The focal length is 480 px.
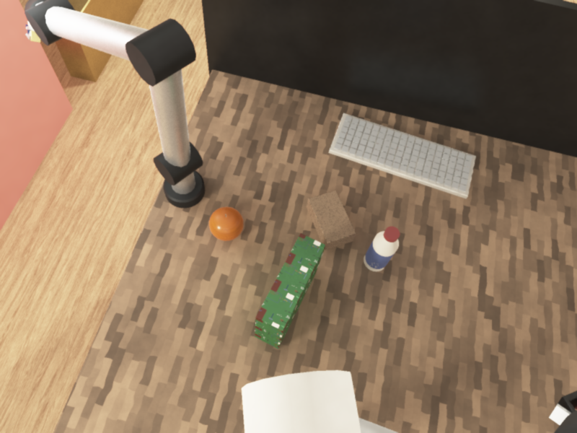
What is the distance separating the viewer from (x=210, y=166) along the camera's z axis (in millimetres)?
1163

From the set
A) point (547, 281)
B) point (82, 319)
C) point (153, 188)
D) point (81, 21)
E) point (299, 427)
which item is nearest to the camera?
point (299, 427)

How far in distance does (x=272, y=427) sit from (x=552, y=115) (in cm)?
114.9

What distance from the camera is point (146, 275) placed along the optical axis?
102.4cm

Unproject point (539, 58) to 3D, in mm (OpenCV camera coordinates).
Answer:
(543, -343, 1030)

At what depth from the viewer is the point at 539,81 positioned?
42.61 inches

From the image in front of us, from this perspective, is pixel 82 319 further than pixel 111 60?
No

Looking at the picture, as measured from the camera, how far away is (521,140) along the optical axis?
125.5 cm

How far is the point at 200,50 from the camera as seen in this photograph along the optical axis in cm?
240.2

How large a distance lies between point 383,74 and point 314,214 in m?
0.400

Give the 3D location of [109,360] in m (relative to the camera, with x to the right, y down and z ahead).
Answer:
(-0.354, 0.284, 0.939)

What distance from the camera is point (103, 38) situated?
0.778 m

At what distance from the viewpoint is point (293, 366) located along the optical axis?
37.80 inches

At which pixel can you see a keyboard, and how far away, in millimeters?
(404, 155), 1200 millimeters

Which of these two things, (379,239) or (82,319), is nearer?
(379,239)

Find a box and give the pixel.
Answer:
[288,291]

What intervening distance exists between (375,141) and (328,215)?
271 millimetres

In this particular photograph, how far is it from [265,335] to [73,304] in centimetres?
113.3

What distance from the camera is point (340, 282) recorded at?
105.0cm

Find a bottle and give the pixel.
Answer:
(382,249)
